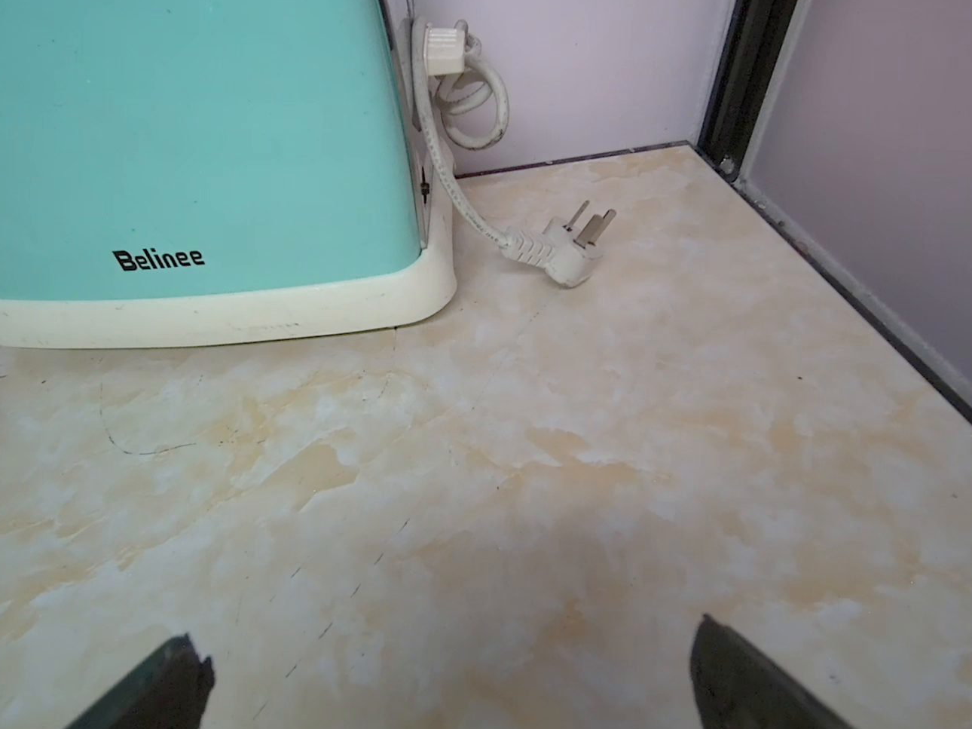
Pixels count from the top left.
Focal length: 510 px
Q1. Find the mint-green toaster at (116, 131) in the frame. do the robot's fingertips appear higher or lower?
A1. lower

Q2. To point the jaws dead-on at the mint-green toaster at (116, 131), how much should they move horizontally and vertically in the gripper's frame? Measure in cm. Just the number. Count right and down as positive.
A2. [-14.5, -7.9]

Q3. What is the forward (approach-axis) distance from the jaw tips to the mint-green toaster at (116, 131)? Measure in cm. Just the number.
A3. 17.4

